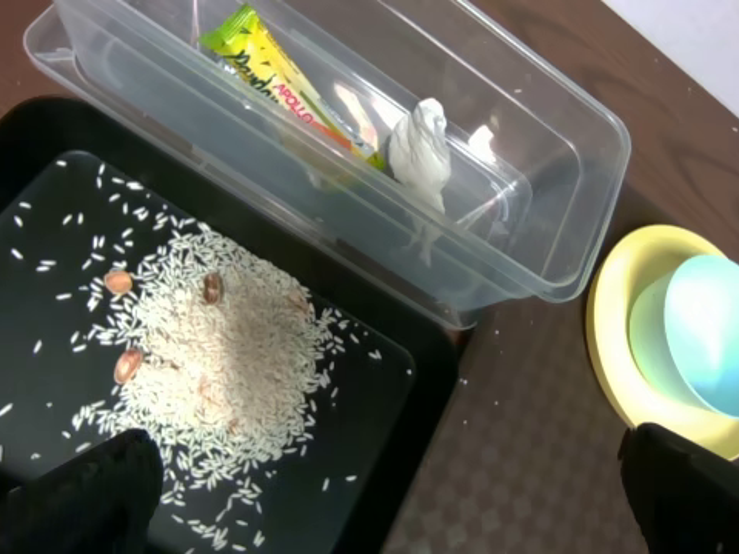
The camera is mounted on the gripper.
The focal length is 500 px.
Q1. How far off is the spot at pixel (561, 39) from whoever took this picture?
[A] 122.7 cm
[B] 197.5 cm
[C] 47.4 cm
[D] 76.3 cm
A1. C

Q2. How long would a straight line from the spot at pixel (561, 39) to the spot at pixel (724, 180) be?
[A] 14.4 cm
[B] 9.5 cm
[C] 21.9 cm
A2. C

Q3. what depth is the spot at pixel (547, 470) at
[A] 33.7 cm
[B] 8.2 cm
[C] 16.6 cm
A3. A

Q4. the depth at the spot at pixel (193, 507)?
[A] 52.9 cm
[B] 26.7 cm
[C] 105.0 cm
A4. B

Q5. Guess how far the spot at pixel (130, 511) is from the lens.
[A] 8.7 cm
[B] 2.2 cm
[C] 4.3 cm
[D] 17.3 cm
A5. A

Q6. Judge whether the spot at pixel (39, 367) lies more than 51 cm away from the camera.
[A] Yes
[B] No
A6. B

